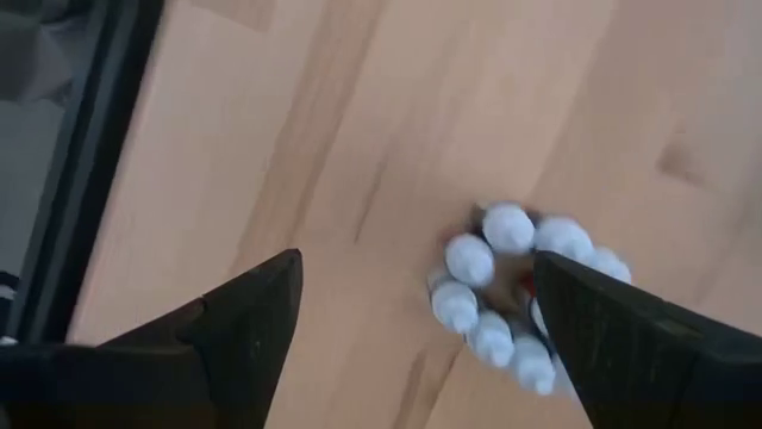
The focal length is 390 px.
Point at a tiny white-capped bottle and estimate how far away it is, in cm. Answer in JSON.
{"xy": [491, 337], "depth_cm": 15.5}
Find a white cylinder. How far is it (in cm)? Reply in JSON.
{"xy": [506, 224], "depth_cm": 14.8}
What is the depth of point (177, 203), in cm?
18.1
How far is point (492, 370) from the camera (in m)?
0.186
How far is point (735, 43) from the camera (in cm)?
16.4
